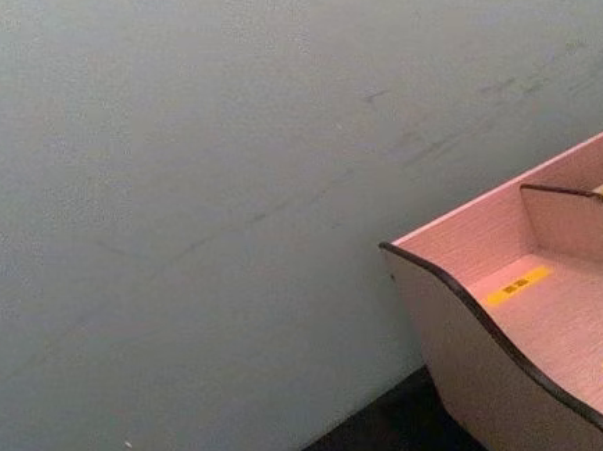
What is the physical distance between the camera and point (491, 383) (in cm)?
34.1

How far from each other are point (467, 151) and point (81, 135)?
1.025 ft

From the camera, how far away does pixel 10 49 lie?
35.1 cm

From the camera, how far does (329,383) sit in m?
0.47

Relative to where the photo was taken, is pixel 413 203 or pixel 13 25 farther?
pixel 413 203

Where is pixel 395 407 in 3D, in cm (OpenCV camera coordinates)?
(8.1, 15.7, 47.8)

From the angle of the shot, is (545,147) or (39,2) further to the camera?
(545,147)

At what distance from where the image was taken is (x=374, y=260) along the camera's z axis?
46.5 centimetres

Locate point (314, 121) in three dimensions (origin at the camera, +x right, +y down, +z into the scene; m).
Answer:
(0.010, -0.081, 0.424)

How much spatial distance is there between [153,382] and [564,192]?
33.6 cm

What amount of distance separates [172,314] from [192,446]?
11.0 centimetres

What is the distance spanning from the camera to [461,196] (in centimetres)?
48.1

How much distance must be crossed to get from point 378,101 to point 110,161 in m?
0.21

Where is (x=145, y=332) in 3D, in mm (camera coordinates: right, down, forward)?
(-116, 79, 413)

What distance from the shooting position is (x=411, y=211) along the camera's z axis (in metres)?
0.47

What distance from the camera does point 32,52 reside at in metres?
0.35

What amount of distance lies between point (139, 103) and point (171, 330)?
170 mm

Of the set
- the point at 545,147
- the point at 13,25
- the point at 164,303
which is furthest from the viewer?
the point at 545,147

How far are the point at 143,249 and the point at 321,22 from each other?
21.6 cm

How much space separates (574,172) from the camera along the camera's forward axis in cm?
43.6

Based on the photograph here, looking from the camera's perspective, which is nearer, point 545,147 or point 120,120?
point 120,120

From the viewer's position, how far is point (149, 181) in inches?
15.49

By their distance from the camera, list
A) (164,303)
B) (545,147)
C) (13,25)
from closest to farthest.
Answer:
(13,25)
(164,303)
(545,147)
